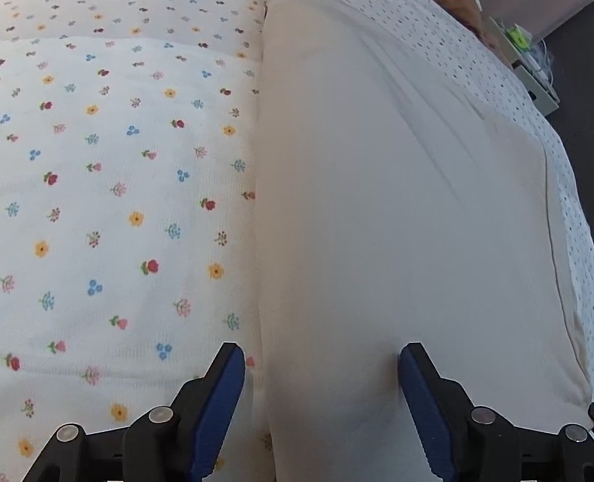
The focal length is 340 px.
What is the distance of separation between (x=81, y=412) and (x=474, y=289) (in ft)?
0.712

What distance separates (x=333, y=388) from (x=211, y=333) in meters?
0.059

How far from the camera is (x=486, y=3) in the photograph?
1.144m

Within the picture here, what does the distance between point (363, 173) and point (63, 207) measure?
145mm

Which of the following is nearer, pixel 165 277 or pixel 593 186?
pixel 165 277

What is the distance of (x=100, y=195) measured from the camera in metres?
0.135

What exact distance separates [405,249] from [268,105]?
0.110 metres

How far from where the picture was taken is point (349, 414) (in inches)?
4.50

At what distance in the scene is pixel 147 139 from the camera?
0.158 metres

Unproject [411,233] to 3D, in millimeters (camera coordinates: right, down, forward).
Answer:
(60, -4, 170)

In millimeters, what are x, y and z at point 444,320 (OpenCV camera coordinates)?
(78, 41, 163)

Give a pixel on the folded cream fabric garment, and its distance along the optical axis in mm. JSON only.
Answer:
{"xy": [397, 221], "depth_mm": 167}

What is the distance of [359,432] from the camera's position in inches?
4.43

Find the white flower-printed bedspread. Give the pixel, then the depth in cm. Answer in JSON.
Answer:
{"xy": [42, 188], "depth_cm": 12.2}

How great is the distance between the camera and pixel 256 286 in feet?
0.527

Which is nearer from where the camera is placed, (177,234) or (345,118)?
(177,234)

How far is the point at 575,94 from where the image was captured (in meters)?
1.161

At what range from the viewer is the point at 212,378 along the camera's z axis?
0.305 feet

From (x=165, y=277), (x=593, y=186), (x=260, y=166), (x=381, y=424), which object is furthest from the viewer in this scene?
(x=593, y=186)
